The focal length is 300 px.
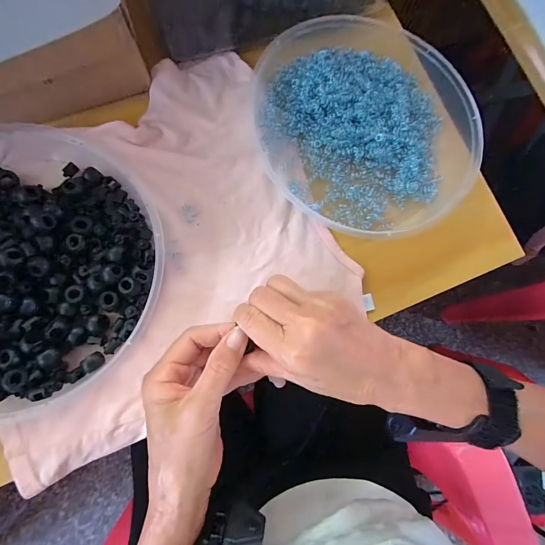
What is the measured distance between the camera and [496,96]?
0.503 m

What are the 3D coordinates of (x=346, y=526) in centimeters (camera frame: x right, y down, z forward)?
(6.4, 22.0, 26.5)

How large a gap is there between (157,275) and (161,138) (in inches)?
5.80

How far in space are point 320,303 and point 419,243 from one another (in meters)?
0.159

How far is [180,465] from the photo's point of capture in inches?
7.74

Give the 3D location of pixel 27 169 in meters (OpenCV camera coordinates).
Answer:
(-0.229, -0.097, 0.286)

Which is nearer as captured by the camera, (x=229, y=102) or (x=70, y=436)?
(x=70, y=436)

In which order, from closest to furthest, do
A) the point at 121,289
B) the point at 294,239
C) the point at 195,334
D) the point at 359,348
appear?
the point at 359,348
the point at 195,334
the point at 121,289
the point at 294,239

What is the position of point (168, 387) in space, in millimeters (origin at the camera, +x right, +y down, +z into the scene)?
(-74, 82, 216)

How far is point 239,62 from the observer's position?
0.331 m

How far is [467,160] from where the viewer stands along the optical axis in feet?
1.035

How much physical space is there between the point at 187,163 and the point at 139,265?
118mm

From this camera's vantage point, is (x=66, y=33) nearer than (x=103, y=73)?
Yes

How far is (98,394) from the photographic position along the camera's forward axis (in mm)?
259

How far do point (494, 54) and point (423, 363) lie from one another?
55.3 cm

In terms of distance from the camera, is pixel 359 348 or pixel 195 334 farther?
pixel 195 334

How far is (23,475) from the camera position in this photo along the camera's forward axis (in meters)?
0.243

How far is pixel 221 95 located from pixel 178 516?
367 mm

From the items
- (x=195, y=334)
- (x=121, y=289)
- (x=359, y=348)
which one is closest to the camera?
(x=359, y=348)

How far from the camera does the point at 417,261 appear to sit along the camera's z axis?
31.0 centimetres

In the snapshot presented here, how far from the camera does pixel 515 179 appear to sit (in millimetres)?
522

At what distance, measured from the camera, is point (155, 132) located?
0.994 ft
